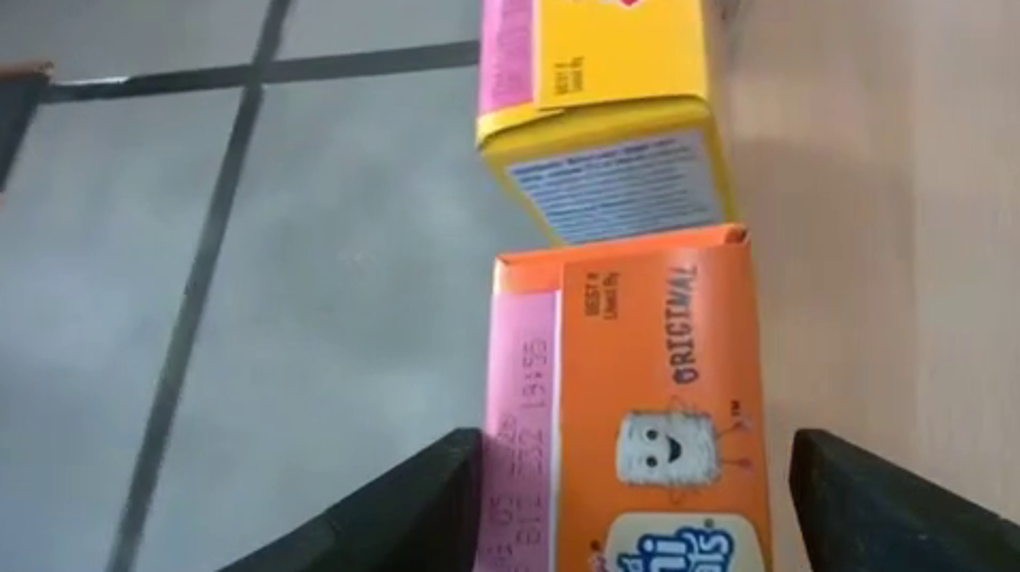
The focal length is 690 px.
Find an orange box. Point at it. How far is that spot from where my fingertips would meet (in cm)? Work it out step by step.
Where the fingertips would meet: pixel (649, 465), depth ≈ 11.0 cm
Orange box: pixel (634, 485), depth ≈ 9.0 cm
Ahead = object depth - fingertip depth = 9.0 - 11.0 = -2.0 cm
Right of the fingertips ≈ -0.4 cm
Down from the fingertips ≈ -0.1 cm
Straight-line distance = sqrt(ahead^2 + right^2 + down^2) = sqrt((-2.0)^2 + (-0.4)^2 + (-0.1)^2) = 2.0 cm
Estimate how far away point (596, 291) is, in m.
0.100
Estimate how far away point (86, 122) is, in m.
1.987
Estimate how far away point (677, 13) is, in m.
0.116
